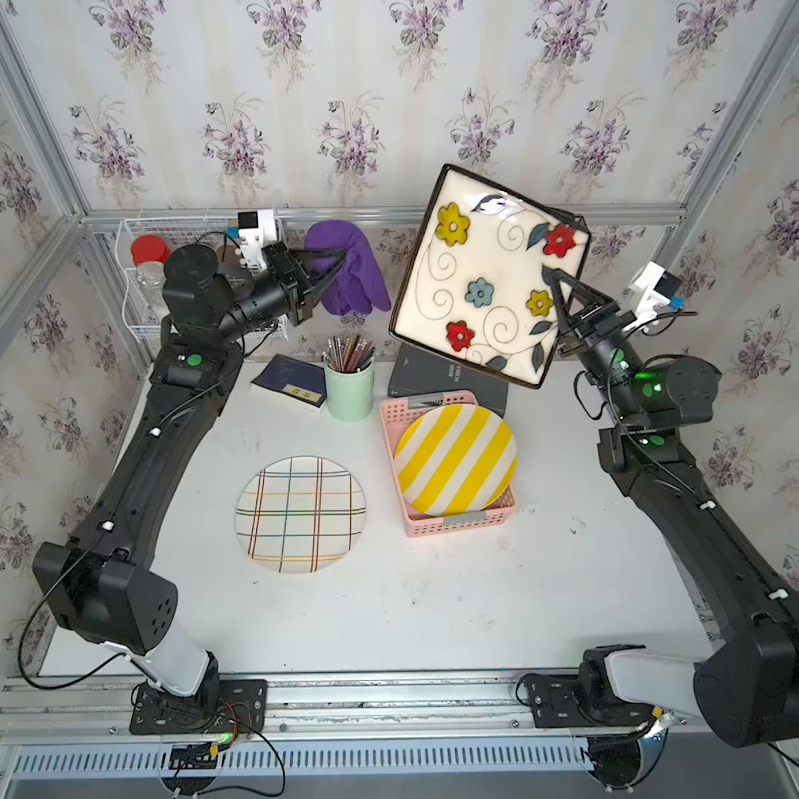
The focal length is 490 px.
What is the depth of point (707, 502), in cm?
50.3
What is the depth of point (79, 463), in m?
0.99
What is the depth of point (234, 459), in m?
1.07
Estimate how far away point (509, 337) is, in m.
0.60
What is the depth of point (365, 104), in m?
0.85
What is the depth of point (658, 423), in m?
0.52
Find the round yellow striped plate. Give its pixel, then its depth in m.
(449, 461), 0.987 m
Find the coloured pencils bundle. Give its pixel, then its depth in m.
(343, 355), 1.057 m
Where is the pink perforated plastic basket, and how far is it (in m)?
(396, 411), 1.059 m
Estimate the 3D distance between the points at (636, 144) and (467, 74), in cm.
34.3
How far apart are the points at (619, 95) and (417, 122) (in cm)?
34.6
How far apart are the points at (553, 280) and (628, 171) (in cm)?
51.5
